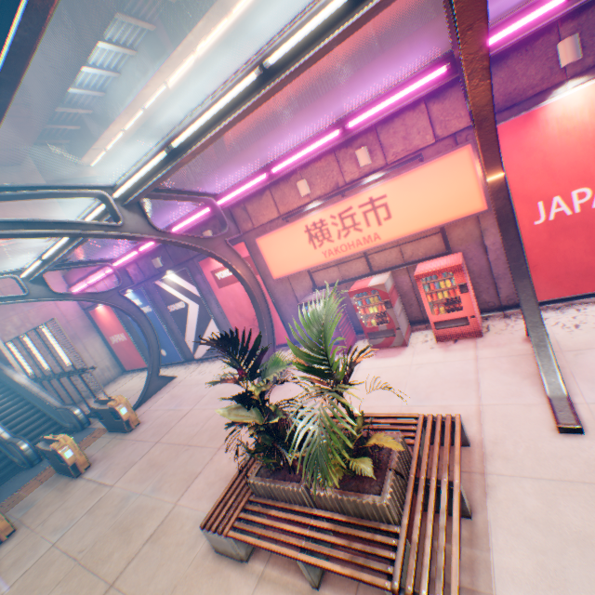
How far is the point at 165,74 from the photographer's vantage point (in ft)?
50.5

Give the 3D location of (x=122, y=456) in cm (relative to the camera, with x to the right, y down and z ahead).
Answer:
(-561, 511, 953)

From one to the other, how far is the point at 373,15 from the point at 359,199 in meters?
4.67

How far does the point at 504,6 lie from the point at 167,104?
2225 cm

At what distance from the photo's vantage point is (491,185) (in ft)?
19.0

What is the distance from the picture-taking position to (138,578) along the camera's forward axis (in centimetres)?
525

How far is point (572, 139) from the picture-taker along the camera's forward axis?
19.8ft

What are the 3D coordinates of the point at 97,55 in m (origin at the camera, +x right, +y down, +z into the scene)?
(-9.63, -11.64, 14.30)

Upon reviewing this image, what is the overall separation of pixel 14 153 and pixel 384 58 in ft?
65.5

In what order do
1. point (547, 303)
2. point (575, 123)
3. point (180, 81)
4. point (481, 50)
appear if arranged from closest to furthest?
point (481, 50)
point (575, 123)
point (547, 303)
point (180, 81)

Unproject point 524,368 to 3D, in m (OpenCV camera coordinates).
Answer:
(4.59, 1.44, 6.01)

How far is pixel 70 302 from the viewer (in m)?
18.2

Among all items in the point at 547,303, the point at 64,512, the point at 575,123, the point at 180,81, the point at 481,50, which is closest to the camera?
the point at 481,50

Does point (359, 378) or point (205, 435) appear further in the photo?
point (205, 435)

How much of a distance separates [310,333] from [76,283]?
62.5ft

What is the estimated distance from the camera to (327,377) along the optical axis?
4328 mm

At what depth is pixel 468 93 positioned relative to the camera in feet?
14.0

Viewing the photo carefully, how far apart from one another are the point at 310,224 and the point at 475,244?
178 inches

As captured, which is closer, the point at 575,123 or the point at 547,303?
the point at 575,123

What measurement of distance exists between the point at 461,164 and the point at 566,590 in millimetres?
7288

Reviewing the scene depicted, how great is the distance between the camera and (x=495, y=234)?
7.42 metres

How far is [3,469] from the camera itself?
486 inches

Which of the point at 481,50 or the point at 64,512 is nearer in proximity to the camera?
the point at 481,50
